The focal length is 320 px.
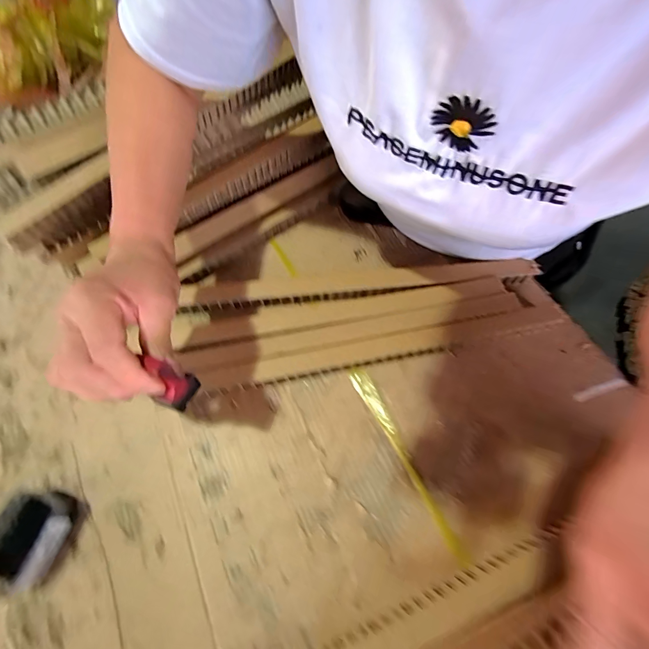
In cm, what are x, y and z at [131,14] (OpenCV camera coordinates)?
(-15.6, -25.1, 26.2)

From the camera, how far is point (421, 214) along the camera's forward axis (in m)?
0.289

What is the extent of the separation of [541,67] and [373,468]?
0.346 metres

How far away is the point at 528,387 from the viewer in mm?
384

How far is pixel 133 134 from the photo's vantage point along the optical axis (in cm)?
29.5

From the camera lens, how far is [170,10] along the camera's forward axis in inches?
9.44

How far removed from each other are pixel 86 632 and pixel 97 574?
0.043 m

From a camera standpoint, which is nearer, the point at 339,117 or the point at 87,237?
the point at 339,117

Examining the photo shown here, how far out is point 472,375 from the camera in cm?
39.1

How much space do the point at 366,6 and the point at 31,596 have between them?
546 millimetres

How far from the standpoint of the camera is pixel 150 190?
0.951 ft

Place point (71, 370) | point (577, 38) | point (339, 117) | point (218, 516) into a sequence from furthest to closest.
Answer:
point (218, 516) → point (339, 117) → point (71, 370) → point (577, 38)

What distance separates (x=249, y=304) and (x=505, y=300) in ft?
1.072

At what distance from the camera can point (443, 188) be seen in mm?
256

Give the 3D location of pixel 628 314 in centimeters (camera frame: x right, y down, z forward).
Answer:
(95.5, -3.0, 101.5)

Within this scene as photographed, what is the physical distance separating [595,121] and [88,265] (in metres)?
0.511

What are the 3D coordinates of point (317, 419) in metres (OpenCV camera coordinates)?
(-0.008, 0.110, 0.375)

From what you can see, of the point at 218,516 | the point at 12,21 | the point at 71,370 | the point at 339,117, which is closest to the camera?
the point at 71,370

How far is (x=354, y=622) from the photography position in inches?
11.46

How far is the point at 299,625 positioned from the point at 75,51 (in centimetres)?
100.9

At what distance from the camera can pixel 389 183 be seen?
279 millimetres

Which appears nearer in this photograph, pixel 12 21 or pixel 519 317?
pixel 519 317

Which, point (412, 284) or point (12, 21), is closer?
point (412, 284)
